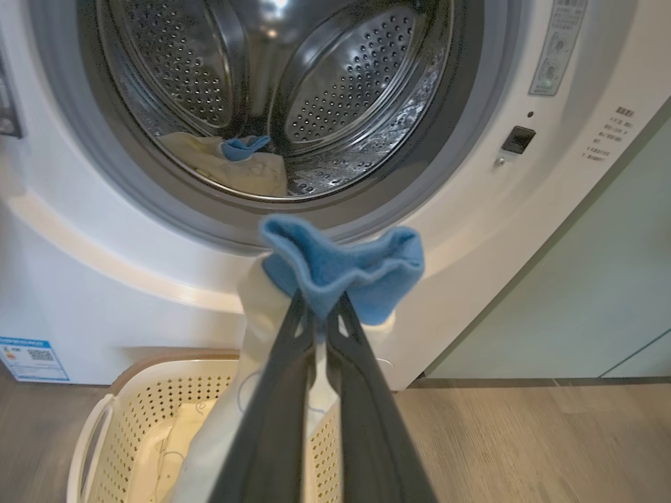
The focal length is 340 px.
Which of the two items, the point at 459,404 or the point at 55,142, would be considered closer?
the point at 55,142

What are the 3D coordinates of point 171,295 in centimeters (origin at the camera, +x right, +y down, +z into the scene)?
(-17.5, 4.7, 36.0)

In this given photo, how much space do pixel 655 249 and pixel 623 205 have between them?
0.119 meters

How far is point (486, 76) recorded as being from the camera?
0.252 meters

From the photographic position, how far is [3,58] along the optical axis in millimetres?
203

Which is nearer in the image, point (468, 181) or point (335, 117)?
point (468, 181)

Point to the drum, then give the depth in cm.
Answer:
(359, 83), 58.7 cm

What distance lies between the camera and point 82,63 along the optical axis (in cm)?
21.8

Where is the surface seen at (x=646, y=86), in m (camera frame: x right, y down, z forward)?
(0.236, -0.125, 0.253)

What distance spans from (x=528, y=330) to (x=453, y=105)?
37.6cm

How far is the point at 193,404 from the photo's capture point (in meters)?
0.446

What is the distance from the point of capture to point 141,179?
0.280 metres

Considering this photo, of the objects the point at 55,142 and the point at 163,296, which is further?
the point at 163,296

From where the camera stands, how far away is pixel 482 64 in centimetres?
24.7

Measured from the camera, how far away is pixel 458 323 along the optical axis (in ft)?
1.542

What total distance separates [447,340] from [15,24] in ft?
1.790

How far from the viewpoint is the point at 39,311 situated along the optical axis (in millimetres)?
348

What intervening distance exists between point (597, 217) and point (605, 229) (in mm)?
27
